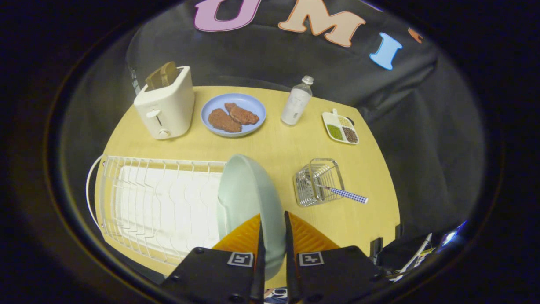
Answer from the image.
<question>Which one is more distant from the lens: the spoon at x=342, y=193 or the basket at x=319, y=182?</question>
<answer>the basket</answer>
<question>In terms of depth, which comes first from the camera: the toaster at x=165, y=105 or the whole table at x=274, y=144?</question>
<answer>the toaster</answer>
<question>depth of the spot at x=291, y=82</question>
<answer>65.8cm</answer>
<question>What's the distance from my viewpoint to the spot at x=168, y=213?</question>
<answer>24.5cm</answer>
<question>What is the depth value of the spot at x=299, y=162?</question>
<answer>40.7cm</answer>
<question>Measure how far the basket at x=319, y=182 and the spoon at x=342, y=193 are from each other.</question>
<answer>10.2cm</answer>
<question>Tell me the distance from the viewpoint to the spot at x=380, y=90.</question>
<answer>57.6cm</answer>
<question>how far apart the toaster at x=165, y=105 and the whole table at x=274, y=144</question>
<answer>32.5cm</answer>
